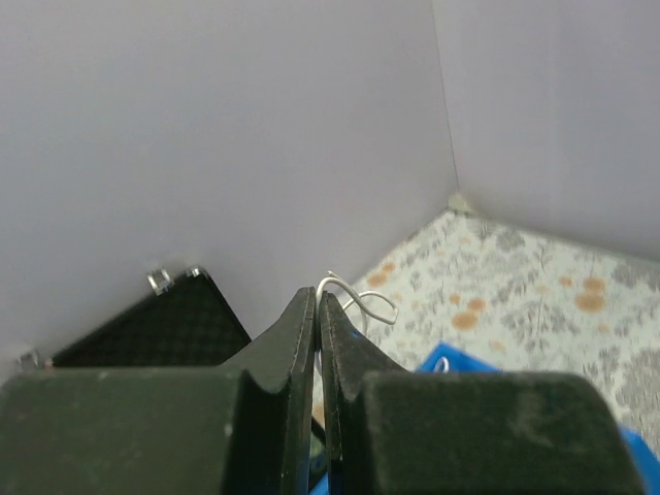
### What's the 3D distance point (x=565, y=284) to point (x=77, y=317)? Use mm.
From point (x=565, y=284) to point (x=77, y=317) it is 722 mm.

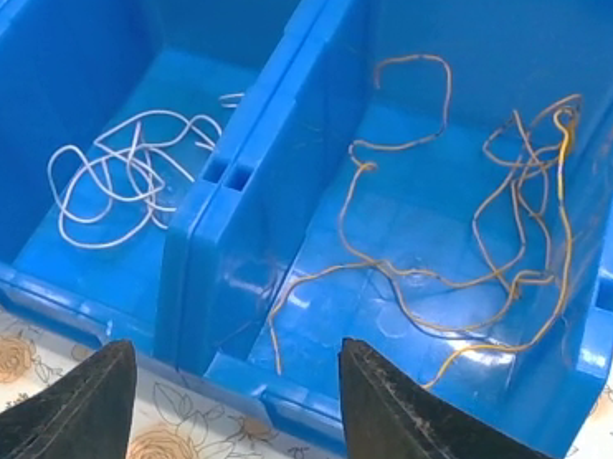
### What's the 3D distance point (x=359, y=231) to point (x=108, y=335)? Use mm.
From point (x=359, y=231) to point (x=108, y=335) it is 154 mm.

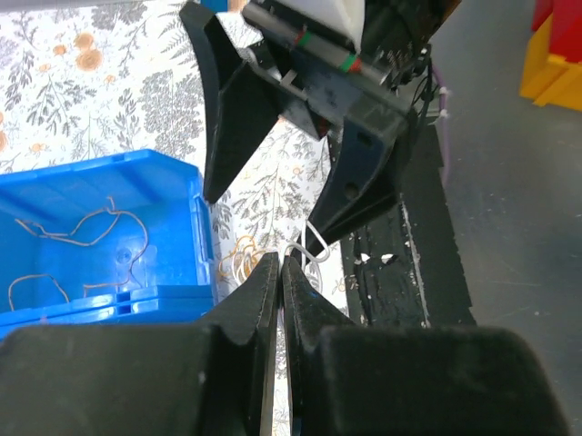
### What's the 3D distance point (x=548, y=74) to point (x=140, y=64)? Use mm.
From point (x=548, y=74) to point (x=140, y=64) it is 557 mm.

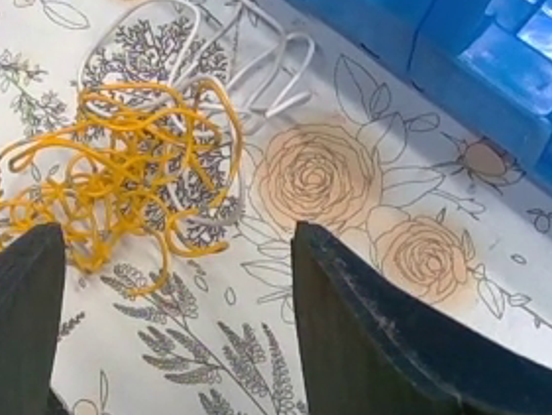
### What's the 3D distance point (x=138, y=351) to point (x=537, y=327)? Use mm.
From point (x=138, y=351) to point (x=537, y=327) it is 120 mm.

